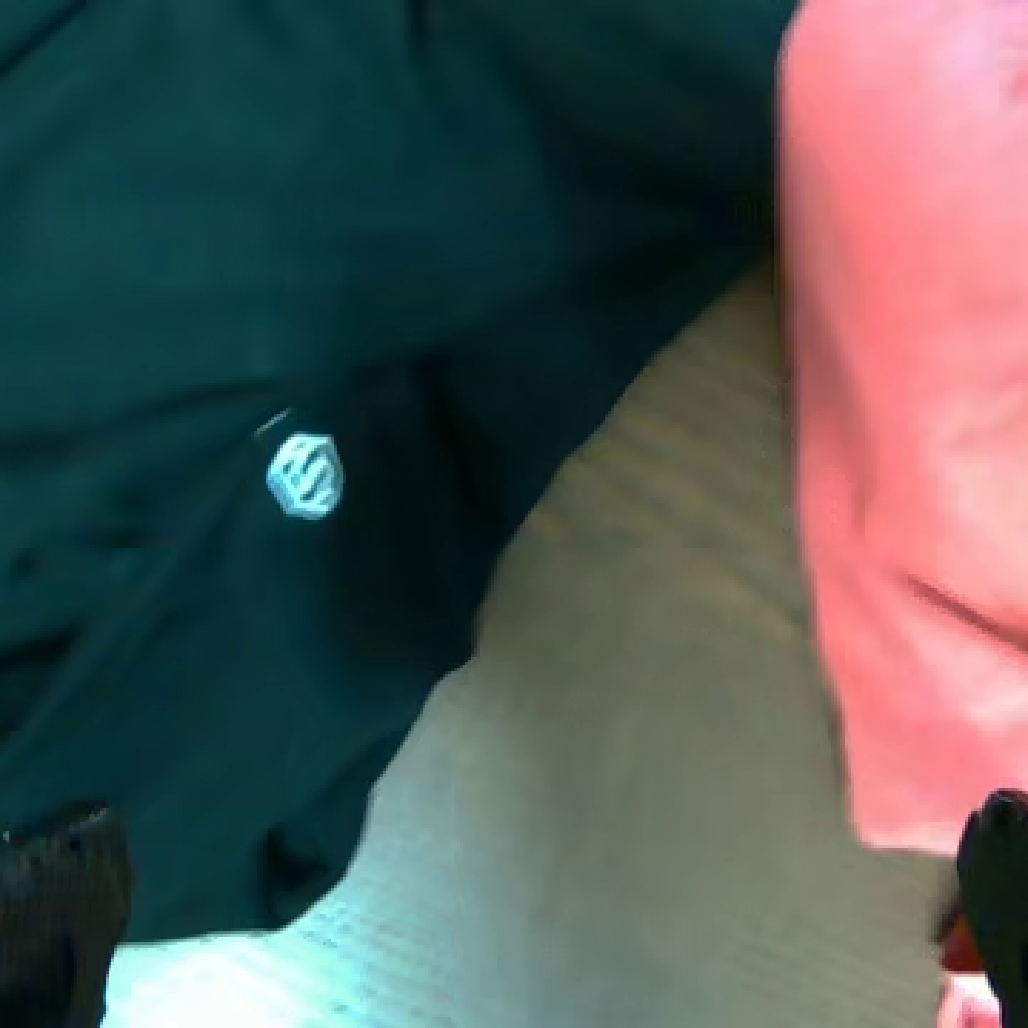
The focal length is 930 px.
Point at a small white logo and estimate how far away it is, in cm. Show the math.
Pixel: (304, 475)
Endpoints: (304, 435), (304, 518)
Size in pixels = 518 - 435 = 83 px
Real size ≈ 1.9 cm
Depth = focal length * real size / size in pixels = 930 * 1.9 / 83 = 21.3 cm
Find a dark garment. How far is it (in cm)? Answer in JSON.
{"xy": [69, 244], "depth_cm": 24.5}
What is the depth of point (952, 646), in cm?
26.0
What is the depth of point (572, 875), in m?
0.243
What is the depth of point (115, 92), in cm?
25.2
